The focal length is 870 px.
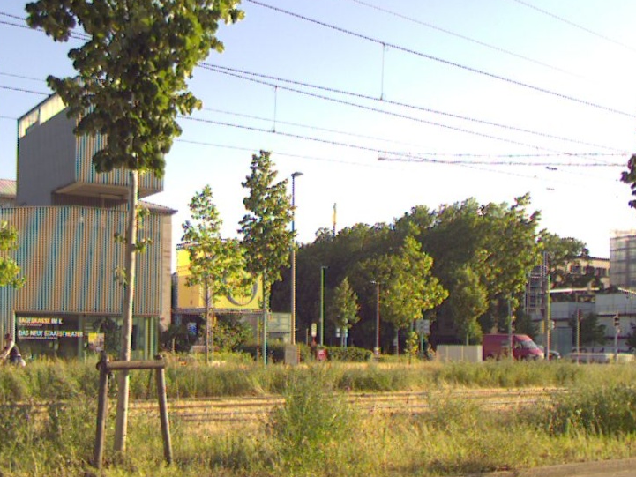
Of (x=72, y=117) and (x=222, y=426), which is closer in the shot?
(x=72, y=117)

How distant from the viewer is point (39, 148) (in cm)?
4419

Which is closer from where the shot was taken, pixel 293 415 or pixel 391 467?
pixel 391 467

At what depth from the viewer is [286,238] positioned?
893 inches

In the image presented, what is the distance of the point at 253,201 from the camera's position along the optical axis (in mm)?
22855

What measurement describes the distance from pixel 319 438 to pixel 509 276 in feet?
72.7

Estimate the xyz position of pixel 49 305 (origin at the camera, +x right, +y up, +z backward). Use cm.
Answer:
(-1249, -292, -3905)

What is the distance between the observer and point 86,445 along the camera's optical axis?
791 centimetres

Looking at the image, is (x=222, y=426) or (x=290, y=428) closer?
(x=290, y=428)

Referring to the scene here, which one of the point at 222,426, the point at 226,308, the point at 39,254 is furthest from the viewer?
the point at 226,308

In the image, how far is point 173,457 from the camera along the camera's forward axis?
8.37 metres

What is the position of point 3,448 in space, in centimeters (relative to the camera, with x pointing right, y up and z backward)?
(-287, -183, -750)

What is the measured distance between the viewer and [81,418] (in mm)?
8985

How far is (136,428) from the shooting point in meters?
8.60

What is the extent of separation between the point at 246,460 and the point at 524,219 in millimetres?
22419

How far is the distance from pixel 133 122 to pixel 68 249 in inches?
1327

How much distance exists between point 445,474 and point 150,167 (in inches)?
157

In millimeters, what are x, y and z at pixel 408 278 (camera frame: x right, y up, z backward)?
(4710, -2122, -48420)

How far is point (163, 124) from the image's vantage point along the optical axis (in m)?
7.93

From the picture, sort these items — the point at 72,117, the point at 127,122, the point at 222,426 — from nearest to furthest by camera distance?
the point at 127,122
the point at 72,117
the point at 222,426

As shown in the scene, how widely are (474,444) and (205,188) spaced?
31321mm

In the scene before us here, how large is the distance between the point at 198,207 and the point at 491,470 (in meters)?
31.5

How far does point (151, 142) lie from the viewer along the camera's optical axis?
26.5 ft
